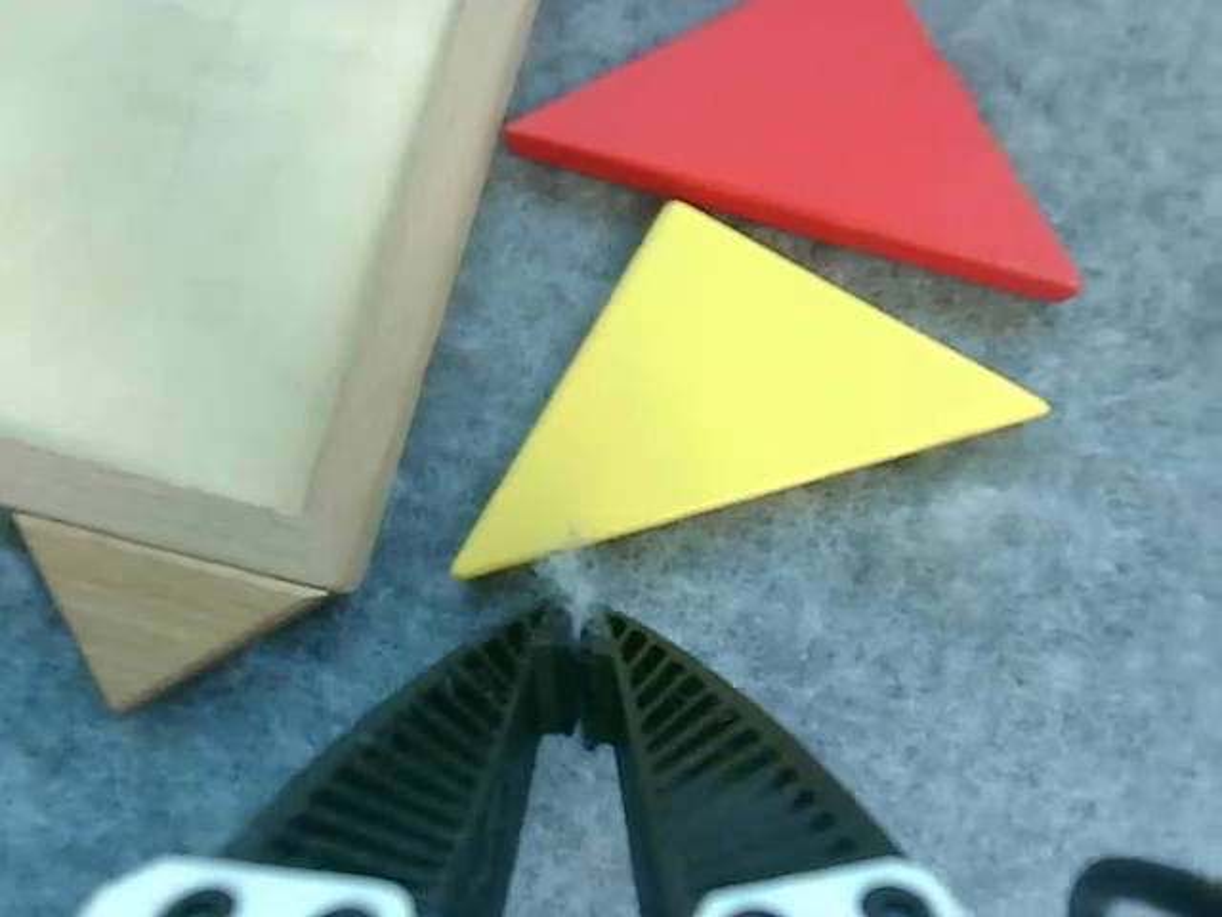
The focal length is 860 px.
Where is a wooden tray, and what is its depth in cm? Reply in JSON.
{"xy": [243, 180], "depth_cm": 14.0}
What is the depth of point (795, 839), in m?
0.083
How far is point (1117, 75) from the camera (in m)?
0.150
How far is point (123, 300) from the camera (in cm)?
13.7
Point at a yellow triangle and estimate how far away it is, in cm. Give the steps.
Position in the image: (732, 381)
Opposite edges: (669, 204), (752, 498)
Size in pixels = √((752 − 669)² + (498 − 204)²) = 305 px
Actual size ≈ 4.8 cm
Depth = focal length × actual size ÷ size in pixels = 860 × 4.8 ÷ 305 = 13.5 cm
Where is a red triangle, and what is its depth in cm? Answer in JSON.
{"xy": [816, 119], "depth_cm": 13.8}
